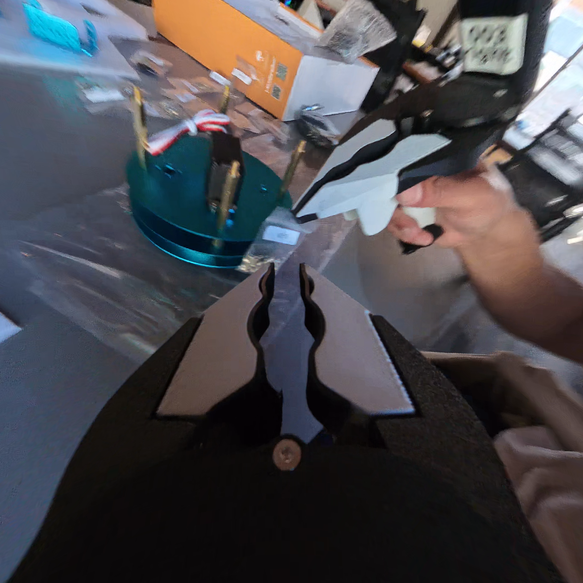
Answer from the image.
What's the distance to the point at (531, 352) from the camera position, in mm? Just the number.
1544

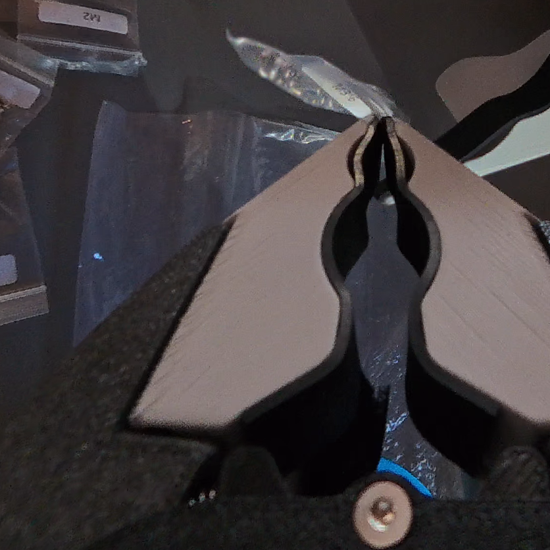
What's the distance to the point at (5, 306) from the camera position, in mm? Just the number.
210

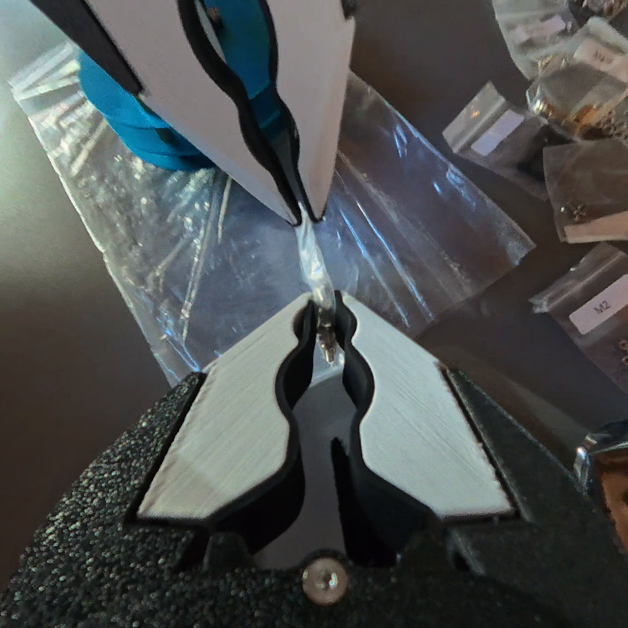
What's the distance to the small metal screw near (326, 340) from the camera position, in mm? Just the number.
138

